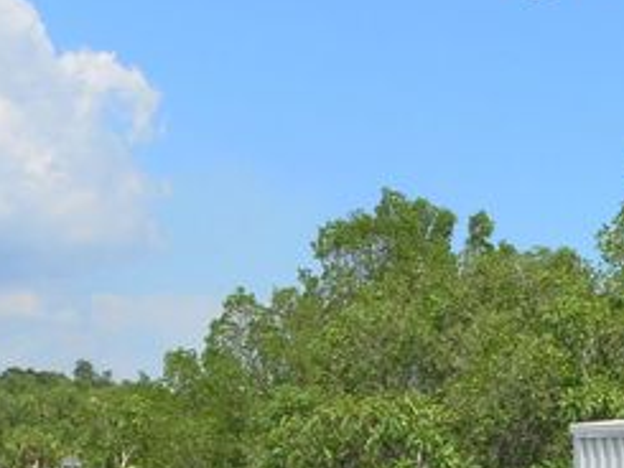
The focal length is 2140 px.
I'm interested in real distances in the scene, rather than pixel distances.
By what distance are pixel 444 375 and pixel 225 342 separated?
15.1 meters

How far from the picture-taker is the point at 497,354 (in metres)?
38.1

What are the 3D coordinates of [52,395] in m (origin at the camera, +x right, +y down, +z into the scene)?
(-9.39, 5.84, 77.14)

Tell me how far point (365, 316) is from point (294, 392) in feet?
12.3

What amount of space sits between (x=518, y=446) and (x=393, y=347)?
678cm

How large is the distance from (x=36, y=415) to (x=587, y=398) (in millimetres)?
37283

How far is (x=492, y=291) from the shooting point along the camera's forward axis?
48570 mm

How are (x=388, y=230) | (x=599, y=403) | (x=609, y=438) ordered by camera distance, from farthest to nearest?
1. (x=388, y=230)
2. (x=599, y=403)
3. (x=609, y=438)

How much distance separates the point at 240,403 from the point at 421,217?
78.8ft

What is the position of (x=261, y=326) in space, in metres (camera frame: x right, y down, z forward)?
(-1.41, 2.56, 58.99)

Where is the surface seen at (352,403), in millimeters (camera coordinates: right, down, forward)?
(742, 3088, 39063)

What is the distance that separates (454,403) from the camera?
38.7m

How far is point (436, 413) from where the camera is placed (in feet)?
125

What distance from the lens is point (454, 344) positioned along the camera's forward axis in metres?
44.8

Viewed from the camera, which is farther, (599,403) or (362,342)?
(362,342)

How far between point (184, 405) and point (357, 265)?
725 inches

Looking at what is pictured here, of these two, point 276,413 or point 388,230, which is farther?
point 388,230

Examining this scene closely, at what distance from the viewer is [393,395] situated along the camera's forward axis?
42.4 meters

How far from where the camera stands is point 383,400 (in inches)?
1525

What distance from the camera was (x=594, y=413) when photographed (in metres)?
33.6

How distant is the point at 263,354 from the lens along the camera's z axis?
5681 cm

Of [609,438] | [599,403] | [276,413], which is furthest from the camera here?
[276,413]

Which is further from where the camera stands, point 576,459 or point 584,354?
point 584,354
